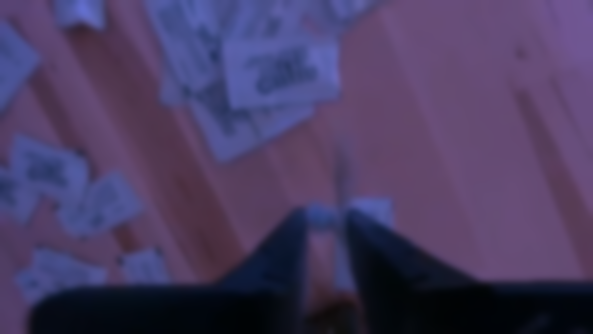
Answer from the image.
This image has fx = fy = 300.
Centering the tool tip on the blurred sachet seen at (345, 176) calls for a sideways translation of 1.4 cm right.
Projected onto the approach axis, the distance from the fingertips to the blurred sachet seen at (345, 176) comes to 6.9 cm.
